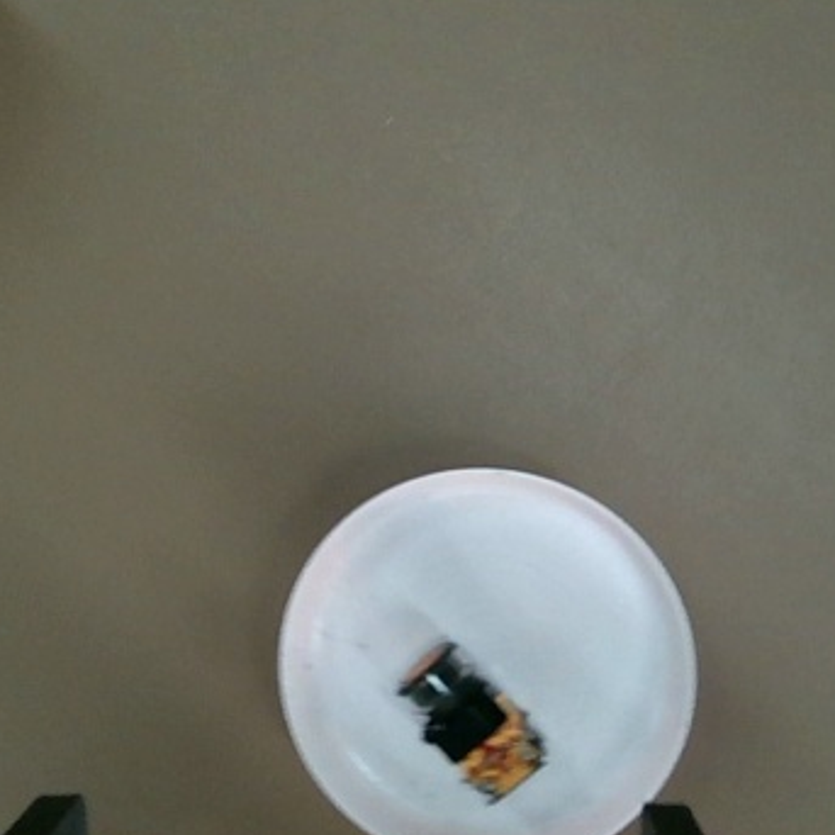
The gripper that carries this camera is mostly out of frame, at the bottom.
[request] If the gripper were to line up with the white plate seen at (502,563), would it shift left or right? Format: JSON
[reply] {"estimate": "right"}
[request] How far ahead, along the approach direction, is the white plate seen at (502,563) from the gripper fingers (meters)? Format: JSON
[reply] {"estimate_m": 0.257}
